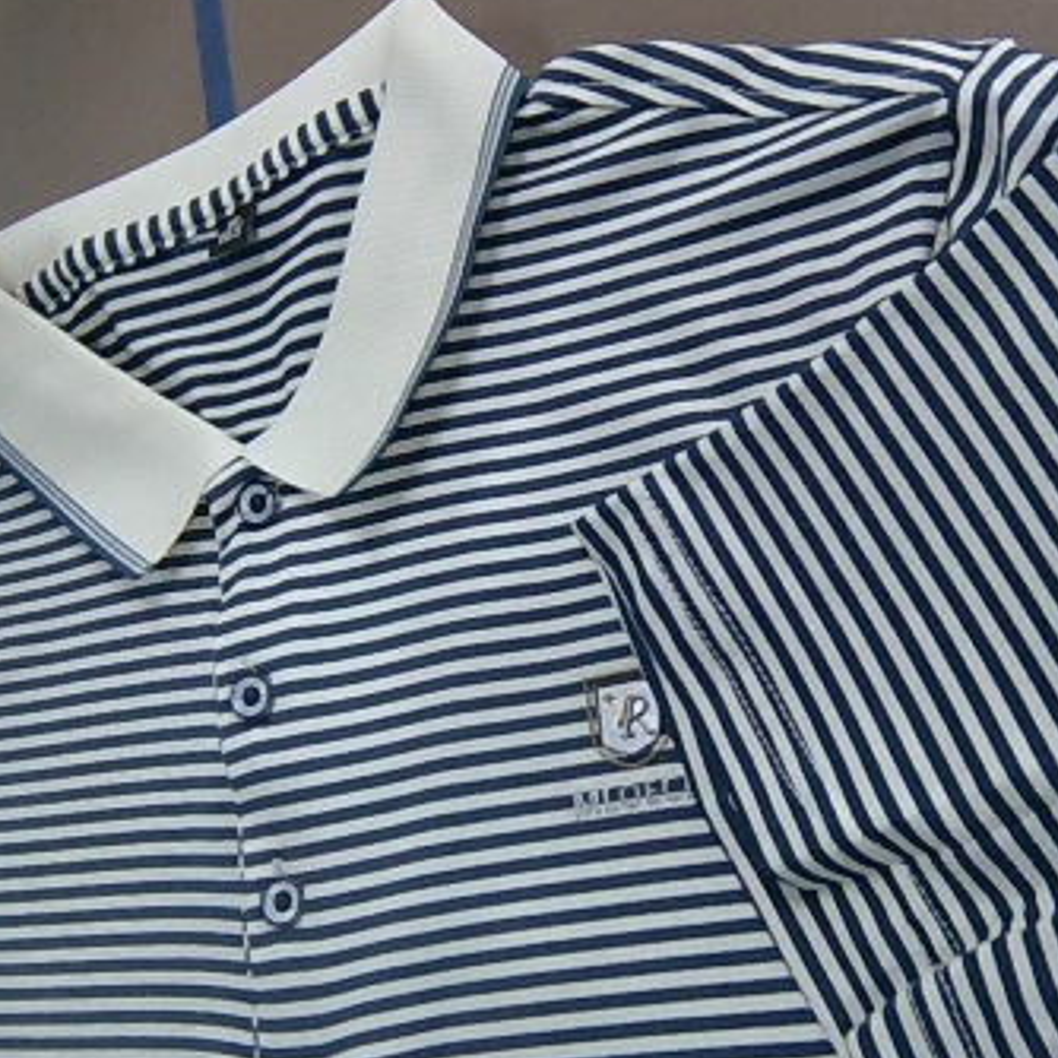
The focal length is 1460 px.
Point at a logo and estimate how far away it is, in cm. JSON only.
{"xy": [625, 736], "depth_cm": 32.3}
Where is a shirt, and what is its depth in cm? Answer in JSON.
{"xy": [445, 774], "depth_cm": 33.8}
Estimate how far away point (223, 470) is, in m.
0.373
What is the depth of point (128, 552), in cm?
37.7
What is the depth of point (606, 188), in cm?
34.8
